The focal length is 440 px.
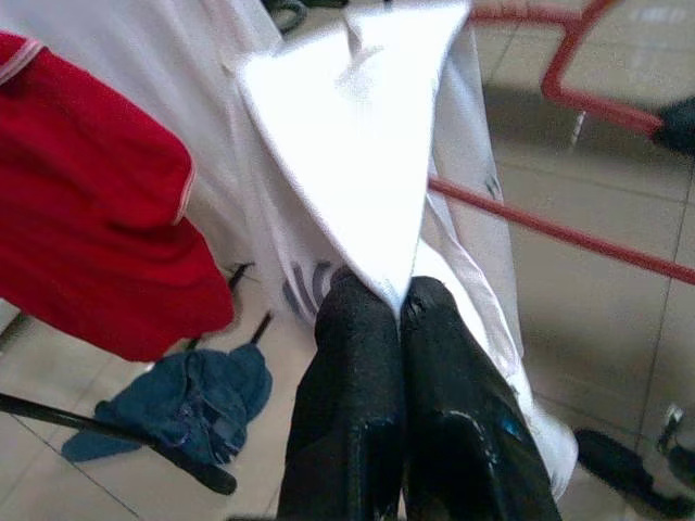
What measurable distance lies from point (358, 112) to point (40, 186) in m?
0.542

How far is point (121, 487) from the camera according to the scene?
92.2 cm

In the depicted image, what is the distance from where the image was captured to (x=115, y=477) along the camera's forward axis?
0.935 metres

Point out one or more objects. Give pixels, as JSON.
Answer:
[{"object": "white shirt", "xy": [358, 163]}]

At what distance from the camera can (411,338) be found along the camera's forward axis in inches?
2.79

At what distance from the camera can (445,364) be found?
0.211 feet

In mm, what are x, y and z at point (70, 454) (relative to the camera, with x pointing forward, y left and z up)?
(963, 616, -424)

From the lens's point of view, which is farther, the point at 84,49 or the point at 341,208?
the point at 84,49

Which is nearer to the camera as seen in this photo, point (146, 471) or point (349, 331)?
point (349, 331)

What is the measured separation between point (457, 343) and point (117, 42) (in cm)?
71.1

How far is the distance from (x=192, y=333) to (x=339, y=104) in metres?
0.865

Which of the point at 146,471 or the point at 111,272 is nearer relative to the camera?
the point at 111,272

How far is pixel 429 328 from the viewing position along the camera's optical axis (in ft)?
0.232

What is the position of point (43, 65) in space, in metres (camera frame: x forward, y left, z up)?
(0.430, 0.301, 0.192)

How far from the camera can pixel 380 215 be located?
87mm

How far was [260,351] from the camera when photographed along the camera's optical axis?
1.004 meters

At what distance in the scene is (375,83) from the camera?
0.388 ft
